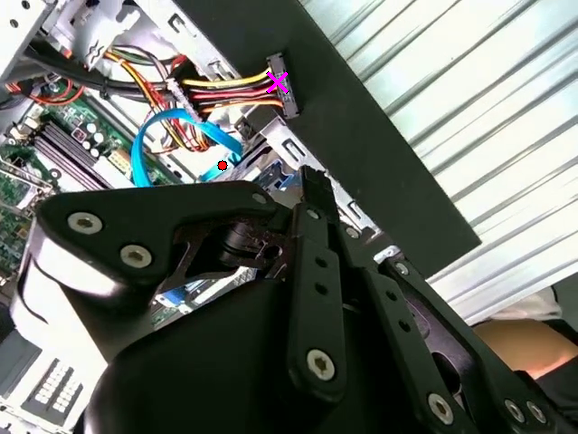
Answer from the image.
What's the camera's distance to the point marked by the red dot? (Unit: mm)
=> 272 millimeters
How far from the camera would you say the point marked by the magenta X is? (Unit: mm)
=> 137 millimeters
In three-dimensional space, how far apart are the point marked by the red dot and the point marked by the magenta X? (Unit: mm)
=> 143 millimeters
